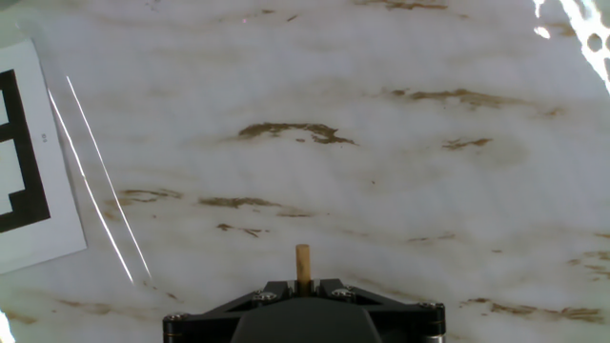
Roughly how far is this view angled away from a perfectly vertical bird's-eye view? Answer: 5 deg
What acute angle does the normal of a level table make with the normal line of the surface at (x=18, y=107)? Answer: 1 deg
